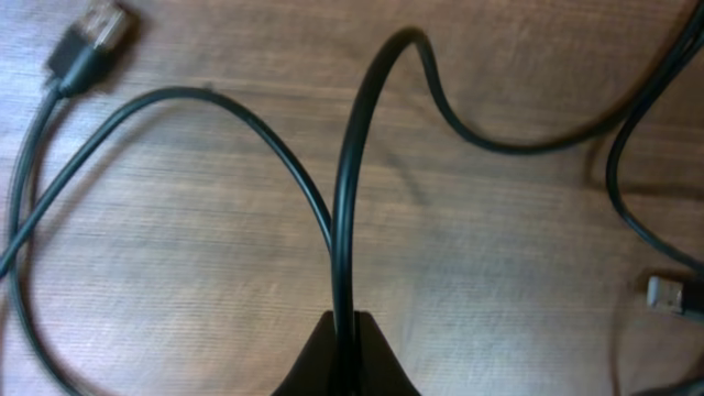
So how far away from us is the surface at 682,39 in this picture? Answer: 0.131 m
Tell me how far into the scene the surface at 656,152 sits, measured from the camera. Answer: 0.142 m
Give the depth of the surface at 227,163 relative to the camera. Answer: 0.129 m
